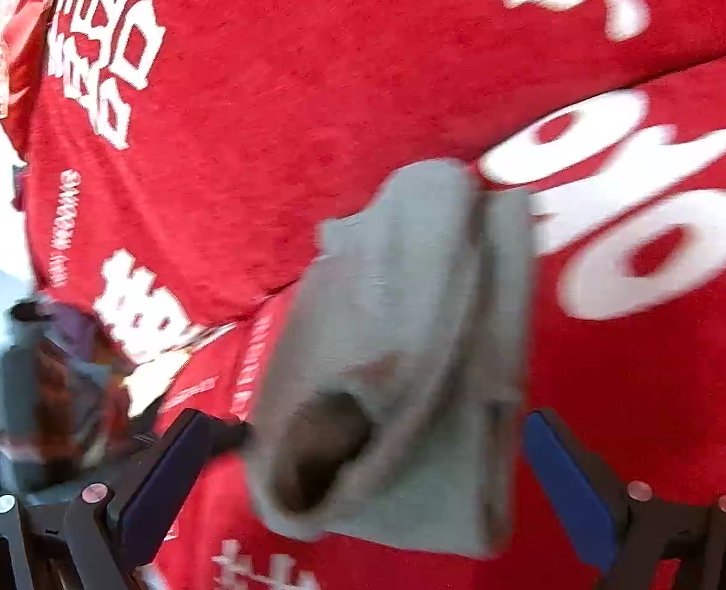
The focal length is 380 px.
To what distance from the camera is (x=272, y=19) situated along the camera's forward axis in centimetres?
22.5

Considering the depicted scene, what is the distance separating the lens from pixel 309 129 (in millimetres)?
292

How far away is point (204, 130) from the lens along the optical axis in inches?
12.64

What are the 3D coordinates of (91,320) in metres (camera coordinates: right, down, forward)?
(-0.739, 0.061, 0.832)

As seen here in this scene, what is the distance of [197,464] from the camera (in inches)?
3.78

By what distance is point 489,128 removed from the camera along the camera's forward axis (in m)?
0.262

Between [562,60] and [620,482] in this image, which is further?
[562,60]

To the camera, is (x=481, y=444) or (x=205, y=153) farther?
(x=205, y=153)

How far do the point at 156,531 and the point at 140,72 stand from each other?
1.334 feet

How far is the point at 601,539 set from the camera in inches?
2.28

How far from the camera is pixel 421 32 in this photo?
0.206m

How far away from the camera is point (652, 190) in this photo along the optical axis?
17.0 centimetres

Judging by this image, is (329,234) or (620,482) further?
(329,234)

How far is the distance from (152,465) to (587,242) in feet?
0.759

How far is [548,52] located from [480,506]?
0.280m

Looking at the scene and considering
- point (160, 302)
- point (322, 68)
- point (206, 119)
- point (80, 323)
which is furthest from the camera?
point (80, 323)

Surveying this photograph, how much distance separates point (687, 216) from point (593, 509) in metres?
0.174

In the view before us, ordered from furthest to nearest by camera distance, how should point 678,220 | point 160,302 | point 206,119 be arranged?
point 160,302, point 206,119, point 678,220

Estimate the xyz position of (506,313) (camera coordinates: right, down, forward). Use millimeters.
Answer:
(79, 10, 199)

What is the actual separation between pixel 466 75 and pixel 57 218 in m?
0.764

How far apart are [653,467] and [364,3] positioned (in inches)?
12.22

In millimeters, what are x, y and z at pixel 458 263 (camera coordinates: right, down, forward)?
(57, -19, 221)

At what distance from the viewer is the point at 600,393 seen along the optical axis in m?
0.152
